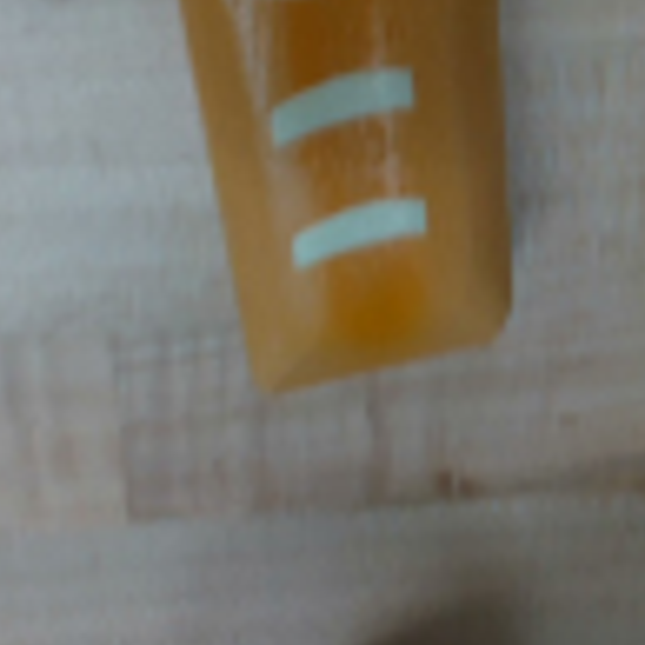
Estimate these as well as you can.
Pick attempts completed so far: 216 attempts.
[request] the depth at the spot seen at x=349, y=123?
[reply] approximately 4.6 inches
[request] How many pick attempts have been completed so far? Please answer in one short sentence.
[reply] A total of 216 pick attempts have been completed so far.
[request] Under 20 inches from the camera, the surface at x=136, y=561?
[reply] yes
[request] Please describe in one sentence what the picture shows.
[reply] The picture shows a blurry view of an orange object with pale bands across it, lying on a light wooden surface and extending beyond the top edge of the frame.
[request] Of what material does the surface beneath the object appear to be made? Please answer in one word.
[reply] Wood
[request] Tell me the distance between the surface at x=49, y=322 and the spot seen at x=349, y=123.
[reply] approximately 2.9 inches
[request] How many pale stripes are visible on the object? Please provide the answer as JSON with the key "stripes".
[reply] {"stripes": 2}
